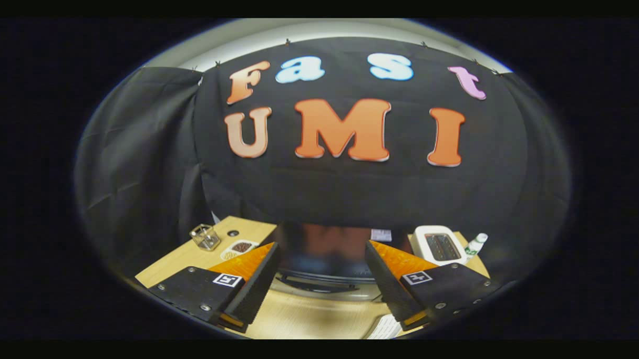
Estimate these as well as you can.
Q: what depth is the surface at (452,171) at
[cm]
A: 55.0 cm
Q: For this image, determine the depth of the surface at (241,67). [cm]
A: 74.1 cm
Q: Could you figure out which of the surface at (457,222) and the surface at (233,96) is farther away?
A: the surface at (233,96)
Q: Please verify whether the lens is less than 200 cm from the surface at (297,167). Answer yes or no.
A: yes
Q: Quick check: how far is the surface at (233,96) from the surface at (407,167)? [cm]
A: 98.7 cm
Q: How much distance lies between the surface at (457,222) and the surface at (241,67), point to point? [cm]
A: 149.0 cm
Q: Range to the surface at (306,195)? [cm]
A: 76.3 cm
